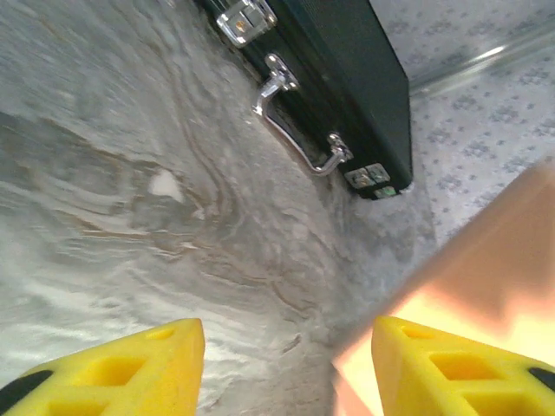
**How far back from the lens is the spot at pixel (290, 154)? A rough figure will do.**
31 centimetres

**Could you check if the spot at pixel (290, 246) is closer to the camera than 66 centimetres? Yes or no?**
yes

**Looking at this photo, what's the depth of the spot at pixel (386, 283)? A rough figure will do.**
42 centimetres

**Next, the distance between the spot at pixel (81, 328) and the spot at pixel (290, 246). A rough figure will do.**
17 centimetres

**What's the depth of the spot at pixel (81, 328) in this frame? A rough figure will do.**
15 centimetres

**i need the depth for the spot at pixel (348, 87)
A rough figure will do.**
29 centimetres

**Give the depth of the spot at pixel (167, 385) relative to the camera. A rough figure will do.**
7 centimetres

